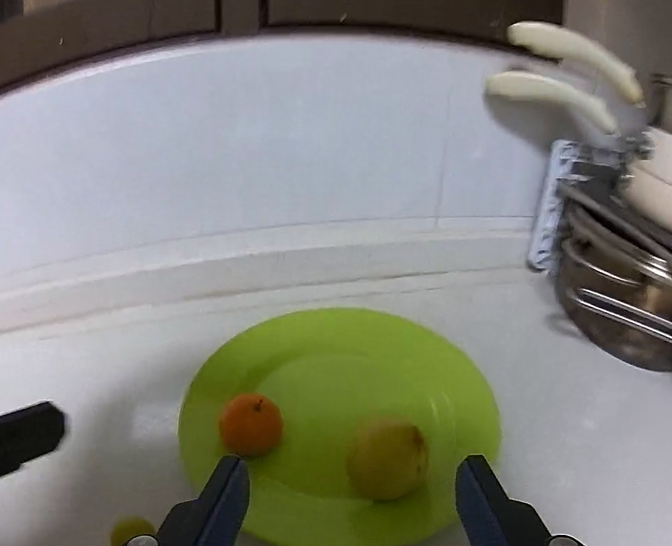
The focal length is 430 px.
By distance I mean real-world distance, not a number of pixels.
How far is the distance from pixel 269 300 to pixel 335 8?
31.5 cm

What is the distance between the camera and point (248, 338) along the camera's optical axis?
33.8 centimetres

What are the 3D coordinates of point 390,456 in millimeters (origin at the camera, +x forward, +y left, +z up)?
(209, -29, -97)

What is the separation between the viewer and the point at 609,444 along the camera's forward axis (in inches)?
10.15

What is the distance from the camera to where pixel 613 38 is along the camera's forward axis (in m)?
0.363

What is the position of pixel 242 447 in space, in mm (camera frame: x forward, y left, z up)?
(240, 59, -105)

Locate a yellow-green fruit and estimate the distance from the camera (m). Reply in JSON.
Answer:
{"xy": [388, 460], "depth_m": 0.208}

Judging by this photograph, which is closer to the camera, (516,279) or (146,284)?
(146,284)

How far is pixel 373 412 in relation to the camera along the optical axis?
289 mm

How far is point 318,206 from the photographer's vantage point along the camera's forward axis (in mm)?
424

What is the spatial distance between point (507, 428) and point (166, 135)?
37.8 cm

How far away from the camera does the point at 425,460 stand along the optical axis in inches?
8.37

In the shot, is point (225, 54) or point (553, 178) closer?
point (225, 54)

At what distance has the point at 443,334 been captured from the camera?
0.375 meters

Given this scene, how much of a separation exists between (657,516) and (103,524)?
381mm

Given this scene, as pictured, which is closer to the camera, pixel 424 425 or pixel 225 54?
pixel 424 425

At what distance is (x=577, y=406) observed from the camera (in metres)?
0.295

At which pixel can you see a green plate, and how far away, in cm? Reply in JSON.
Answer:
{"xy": [347, 343], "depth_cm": 34.8}

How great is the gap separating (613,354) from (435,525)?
27.3cm
